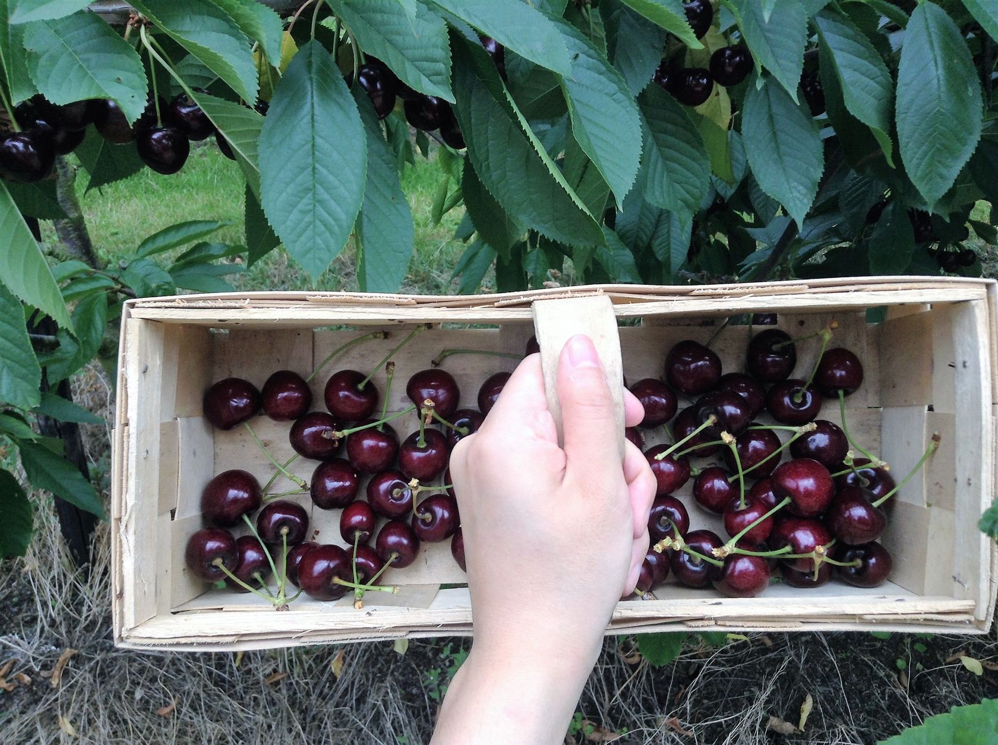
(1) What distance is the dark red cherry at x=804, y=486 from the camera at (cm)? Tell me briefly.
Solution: Depth: 40.3 cm.
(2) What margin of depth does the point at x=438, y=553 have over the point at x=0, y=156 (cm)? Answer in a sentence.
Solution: The gap is 11.9 cm.
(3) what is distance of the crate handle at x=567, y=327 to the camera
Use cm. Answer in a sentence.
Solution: I'd say 31.3 cm.
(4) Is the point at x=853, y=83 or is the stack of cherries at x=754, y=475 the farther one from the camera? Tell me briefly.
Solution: the stack of cherries at x=754, y=475
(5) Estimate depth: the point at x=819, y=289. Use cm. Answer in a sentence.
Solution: The point at x=819, y=289 sits about 33.7 cm away.
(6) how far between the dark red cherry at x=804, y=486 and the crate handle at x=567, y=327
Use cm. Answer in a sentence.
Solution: It comes to 16.3 cm.
